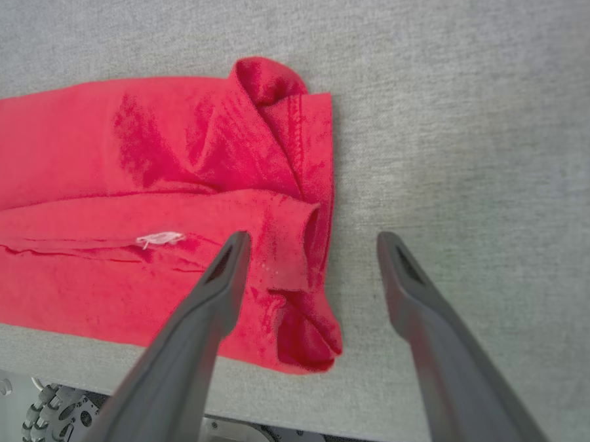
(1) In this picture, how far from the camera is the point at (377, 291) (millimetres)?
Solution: Close to 139 mm.
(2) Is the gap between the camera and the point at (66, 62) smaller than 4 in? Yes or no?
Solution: No
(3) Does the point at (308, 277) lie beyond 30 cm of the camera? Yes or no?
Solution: No
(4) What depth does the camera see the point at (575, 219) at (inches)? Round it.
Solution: The camera is 4 in from the point at (575, 219).
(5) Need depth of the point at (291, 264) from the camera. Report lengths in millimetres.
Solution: It's roughly 131 mm from the lens.
